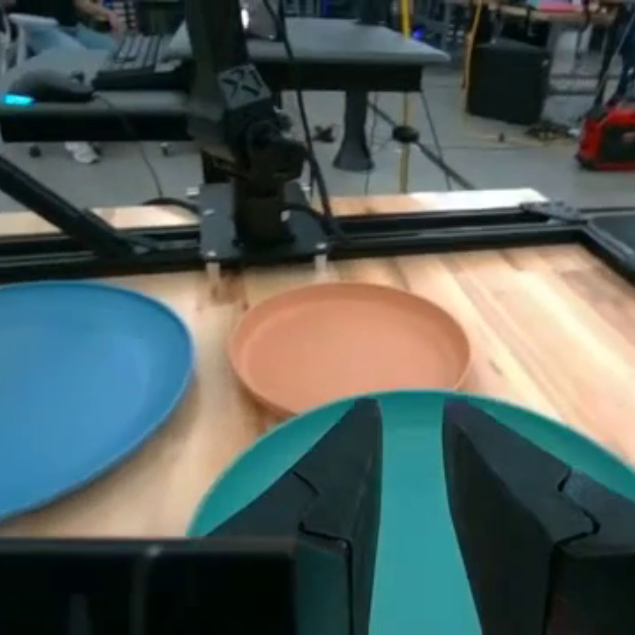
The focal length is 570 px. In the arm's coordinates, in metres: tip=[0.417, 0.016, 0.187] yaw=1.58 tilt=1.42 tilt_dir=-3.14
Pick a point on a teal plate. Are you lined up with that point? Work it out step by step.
Teal plate: at (422, 591)
Where the gripper would land, going straight down: below the image
Error right in the image: about 0.027 m
Error up in the image: about 0.097 m
Image right, in the arm's axes = (cos(yaw), sin(yaw)) = (cos(1.58), sin(1.58)) = (-0.009, 1.000)
Image up, in the arm's axes = (-sin(yaw), cos(yaw)) = (-1.000, -0.009)
Move = error right * image right + error up * image up = 0.027 * (-0.009, 1.000) + 0.097 * (-1.000, -0.009) = (-0.097, 0.026) m
New position = tip + move = (0.417, 0.016) + (-0.097, 0.026) = (0.320, 0.042) m
Distance to move = sqrt((-0.097)^2 + 0.026^2) = 0.100 m
Lined up (within 0.02 m)? 0.100 >= 0.02, so no
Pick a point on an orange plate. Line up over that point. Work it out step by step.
Orange plate: at (339, 341)
Where the gripper would land, going straight down: below the image
Error right in the image: about -0.024 m
Error up in the image: about 0.322 m
Image right, in the arm's axes = (cos(yaw), sin(yaw)) = (cos(1.58), sin(1.58)) = (-0.009, 1.000)
Image up, in the arm's axes = (-sin(yaw), cos(yaw)) = (-1.000, -0.009)
Move = error right * image right + error up * image up = -0.024 * (-0.009, 1.000) + 0.322 * (-1.000, -0.009) = (-0.322, -0.027) m
New position = tip + move = (0.417, 0.016) + (-0.322, -0.027) = (0.095, -0.011) m
Distance to move = sqrt((-0.322)^2 + (-0.027)^2) = 0.323 m
Lined up before the move (within 0.02 m)? 0.323 >= 0.02, so no
